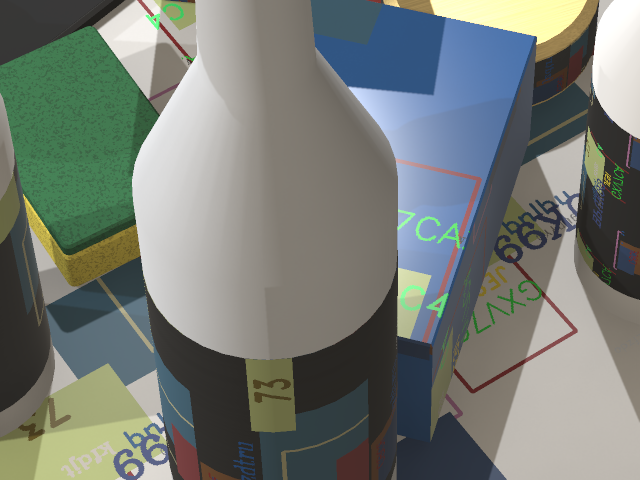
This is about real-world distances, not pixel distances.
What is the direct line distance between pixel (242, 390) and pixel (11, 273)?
12.5 centimeters
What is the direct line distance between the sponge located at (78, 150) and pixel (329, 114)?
26.6 centimeters
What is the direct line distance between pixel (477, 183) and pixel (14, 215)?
16.5 centimeters
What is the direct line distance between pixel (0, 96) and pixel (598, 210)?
21.8 centimeters
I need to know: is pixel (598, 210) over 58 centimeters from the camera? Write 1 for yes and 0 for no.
1
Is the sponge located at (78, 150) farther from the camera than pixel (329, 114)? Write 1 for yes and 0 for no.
1
